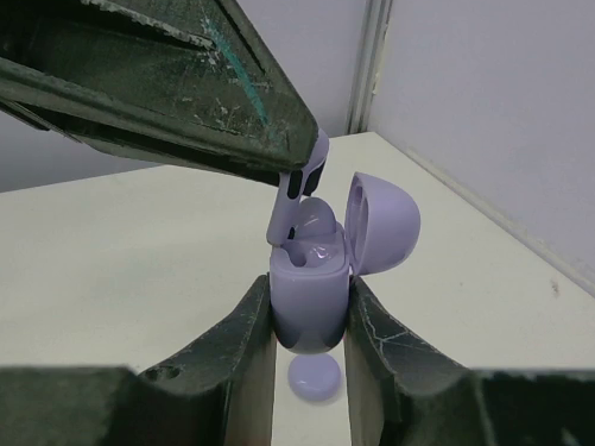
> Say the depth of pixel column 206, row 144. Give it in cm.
10.7cm
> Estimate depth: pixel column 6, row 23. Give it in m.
0.105m
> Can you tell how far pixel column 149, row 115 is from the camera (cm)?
10.6cm
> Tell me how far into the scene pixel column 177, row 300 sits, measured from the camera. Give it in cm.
50.2cm
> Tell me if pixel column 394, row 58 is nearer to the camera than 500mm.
no
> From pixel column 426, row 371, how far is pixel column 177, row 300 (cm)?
45.7cm
